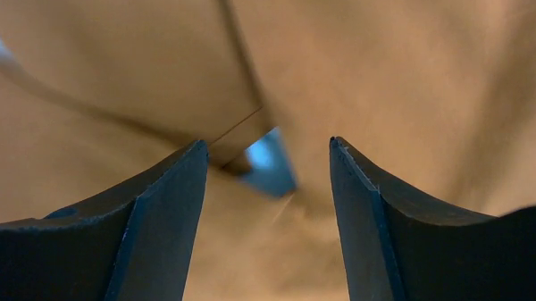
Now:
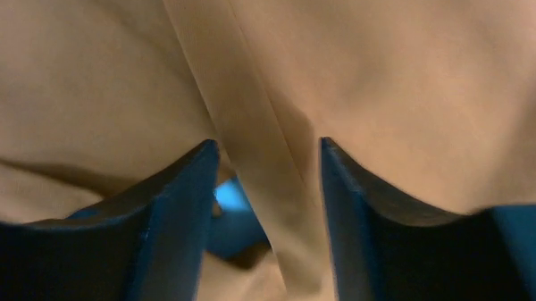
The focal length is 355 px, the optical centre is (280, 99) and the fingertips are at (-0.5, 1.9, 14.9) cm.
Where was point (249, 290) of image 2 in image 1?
[279, 221]
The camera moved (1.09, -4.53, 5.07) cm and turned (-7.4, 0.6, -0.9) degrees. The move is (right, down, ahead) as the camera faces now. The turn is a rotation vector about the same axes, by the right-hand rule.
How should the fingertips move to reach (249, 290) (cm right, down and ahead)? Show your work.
Same point in image 1: (279, 221)
Lens distortion: small
Corrected for the turn = (279, 221) rotated by (7.4, -0.6, 0.9) degrees = (274, 172)
Parallax in y = 172 - 290 = -118 px
Pixels from centre = 172 - 99 = 73 px
Depth = (focal length * move down - pixels from centre * move ahead) / parallax = (355 * (-4.53) - 73 * 5.07) / (-118) = (-1608.15 - 370.11) / (-118) = -1978.26 / (-118) = 16.8 cm
Right of the camera = (x - centre x) * depth / focal length = (249 - 280) * 16.8 / 355 = -1.5 cm
Down from the camera = (y - centre y) * depth / focal length = (290 - 99) * 16.8 / 355 = 9.0 cm
Offset = (right, down, depth) - fingertips = (-1.5, 9.0, 16.8) - (-0.5, 1.9, 14.9) = (-1.0, 7.1, 1.9) cm
Would closing now pinch that exact spot? no
